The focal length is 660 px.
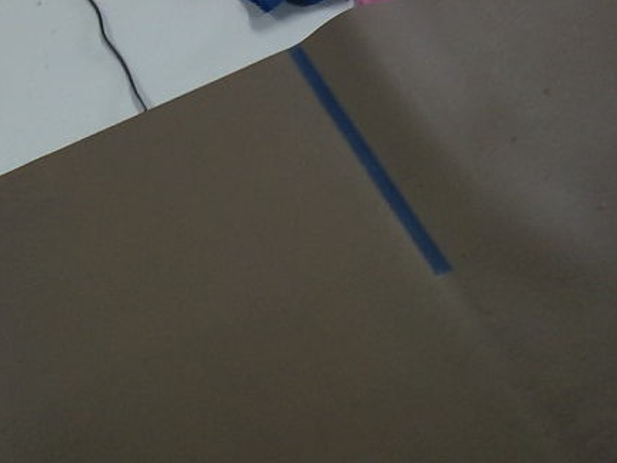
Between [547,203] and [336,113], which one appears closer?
[547,203]

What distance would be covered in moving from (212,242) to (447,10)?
231 mm

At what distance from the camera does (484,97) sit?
44.1cm

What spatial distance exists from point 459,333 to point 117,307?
0.197 metres

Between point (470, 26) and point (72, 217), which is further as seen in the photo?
point (470, 26)

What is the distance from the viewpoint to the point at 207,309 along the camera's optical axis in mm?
384

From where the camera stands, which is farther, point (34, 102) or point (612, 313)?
point (34, 102)

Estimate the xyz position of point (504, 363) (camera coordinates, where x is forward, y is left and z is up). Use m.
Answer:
(0.362, -0.105, -0.071)

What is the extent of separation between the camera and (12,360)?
0.375 meters

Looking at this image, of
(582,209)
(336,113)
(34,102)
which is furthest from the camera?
(34,102)

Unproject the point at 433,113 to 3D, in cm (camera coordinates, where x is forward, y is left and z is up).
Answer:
(43.7, -7.9, 7.5)

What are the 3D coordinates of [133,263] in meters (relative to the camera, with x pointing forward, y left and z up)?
(0.400, 0.107, -0.020)

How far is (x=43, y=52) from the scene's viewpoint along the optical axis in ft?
2.090

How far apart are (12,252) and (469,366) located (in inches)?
11.19

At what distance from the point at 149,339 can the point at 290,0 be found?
388mm

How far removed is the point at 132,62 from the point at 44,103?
9.0 cm

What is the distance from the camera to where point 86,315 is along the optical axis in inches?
15.20

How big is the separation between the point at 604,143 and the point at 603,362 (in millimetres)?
138

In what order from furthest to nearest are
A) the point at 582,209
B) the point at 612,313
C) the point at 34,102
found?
the point at 34,102 > the point at 582,209 > the point at 612,313

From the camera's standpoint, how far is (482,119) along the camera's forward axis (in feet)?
1.422

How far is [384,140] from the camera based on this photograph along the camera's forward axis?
430 mm

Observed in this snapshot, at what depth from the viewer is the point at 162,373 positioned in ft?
1.207

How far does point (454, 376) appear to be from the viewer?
0.360m
